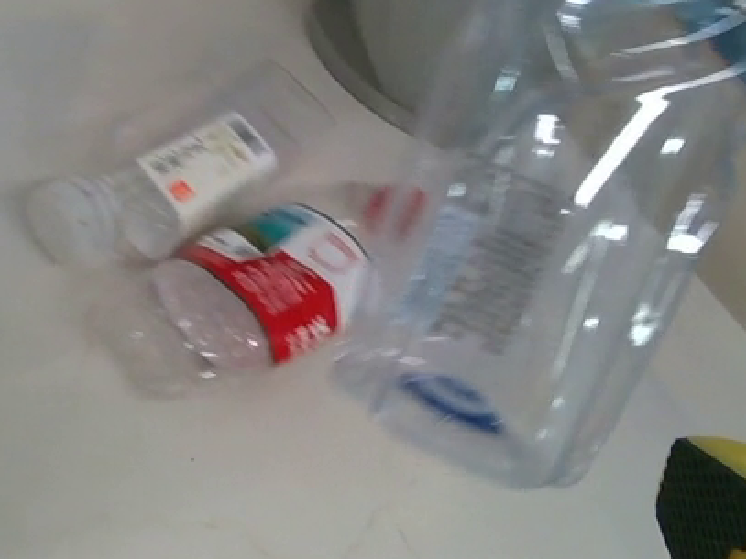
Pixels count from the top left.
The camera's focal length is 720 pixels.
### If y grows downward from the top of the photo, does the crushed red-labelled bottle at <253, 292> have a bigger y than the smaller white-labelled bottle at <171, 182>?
yes

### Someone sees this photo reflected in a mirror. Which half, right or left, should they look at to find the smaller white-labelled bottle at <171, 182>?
right

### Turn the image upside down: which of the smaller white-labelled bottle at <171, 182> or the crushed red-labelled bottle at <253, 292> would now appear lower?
the smaller white-labelled bottle

